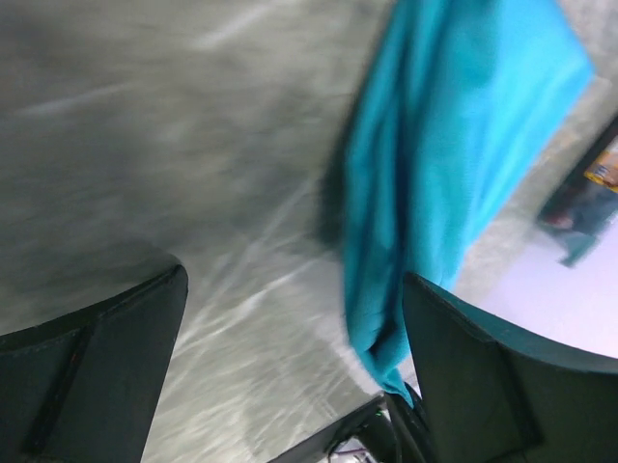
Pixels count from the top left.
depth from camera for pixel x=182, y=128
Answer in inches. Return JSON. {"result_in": 4.4}
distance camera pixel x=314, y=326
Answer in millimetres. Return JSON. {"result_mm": 273}
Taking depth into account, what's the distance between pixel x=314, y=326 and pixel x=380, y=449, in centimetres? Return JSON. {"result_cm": 44.6}
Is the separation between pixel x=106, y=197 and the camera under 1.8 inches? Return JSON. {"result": false}
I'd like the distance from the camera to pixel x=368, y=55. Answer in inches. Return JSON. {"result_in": 5.7}
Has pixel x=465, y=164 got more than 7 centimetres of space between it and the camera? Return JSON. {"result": true}
